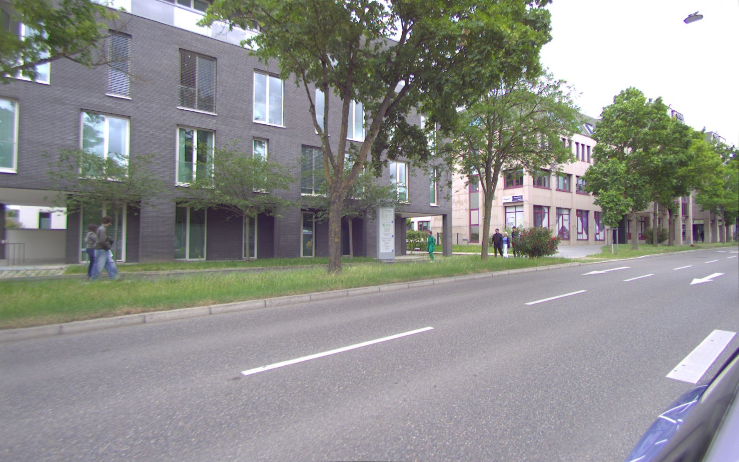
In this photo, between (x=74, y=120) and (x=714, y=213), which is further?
(x=714, y=213)

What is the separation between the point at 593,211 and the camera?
39521mm

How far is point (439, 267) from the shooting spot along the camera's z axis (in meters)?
12.7

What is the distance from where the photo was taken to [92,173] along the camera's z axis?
12746 millimetres

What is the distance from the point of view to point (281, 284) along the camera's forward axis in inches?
344

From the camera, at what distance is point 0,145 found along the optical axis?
14175 mm

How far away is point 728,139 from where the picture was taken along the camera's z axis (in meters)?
48.7

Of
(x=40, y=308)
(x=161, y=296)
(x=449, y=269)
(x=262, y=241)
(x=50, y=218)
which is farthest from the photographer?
(x=50, y=218)

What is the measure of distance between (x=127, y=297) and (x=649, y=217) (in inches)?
2268

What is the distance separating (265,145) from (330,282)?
12693mm

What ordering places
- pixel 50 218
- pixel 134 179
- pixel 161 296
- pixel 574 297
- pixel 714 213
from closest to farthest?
pixel 161 296 → pixel 574 297 → pixel 134 179 → pixel 50 218 → pixel 714 213

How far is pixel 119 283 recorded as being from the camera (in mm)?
9573

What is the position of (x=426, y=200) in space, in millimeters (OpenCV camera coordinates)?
(4230, -1727, 26117)

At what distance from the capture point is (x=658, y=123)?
85.2ft

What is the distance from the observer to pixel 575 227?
37.4m

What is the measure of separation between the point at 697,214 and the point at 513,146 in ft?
179

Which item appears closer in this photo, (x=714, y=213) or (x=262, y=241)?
(x=262, y=241)

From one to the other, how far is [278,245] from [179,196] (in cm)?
597

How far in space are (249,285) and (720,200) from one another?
5119 centimetres

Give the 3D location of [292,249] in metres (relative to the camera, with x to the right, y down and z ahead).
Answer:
(-3.84, 1.17, 20.43)

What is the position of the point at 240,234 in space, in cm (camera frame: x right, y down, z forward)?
(-658, 41, 2029)

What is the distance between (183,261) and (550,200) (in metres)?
31.3

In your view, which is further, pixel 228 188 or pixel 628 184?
pixel 628 184
